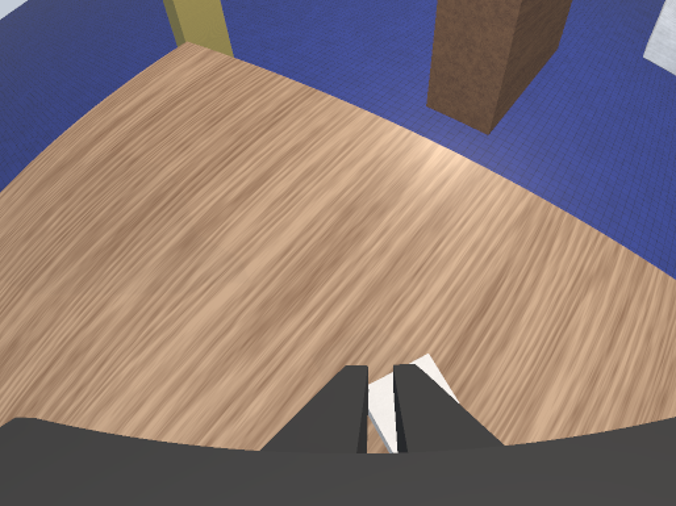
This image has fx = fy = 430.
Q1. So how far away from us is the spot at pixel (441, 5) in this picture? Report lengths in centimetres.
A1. 100.9

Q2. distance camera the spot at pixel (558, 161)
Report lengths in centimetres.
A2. 118.3

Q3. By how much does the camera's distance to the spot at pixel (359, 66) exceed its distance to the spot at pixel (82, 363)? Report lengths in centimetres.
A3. 126.4

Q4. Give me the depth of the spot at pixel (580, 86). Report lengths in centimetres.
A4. 139.4

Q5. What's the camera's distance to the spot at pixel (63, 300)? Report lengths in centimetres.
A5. 24.7

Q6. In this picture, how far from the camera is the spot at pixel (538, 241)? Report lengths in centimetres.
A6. 24.4

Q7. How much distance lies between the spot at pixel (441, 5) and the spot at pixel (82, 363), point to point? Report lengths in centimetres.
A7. 116.4

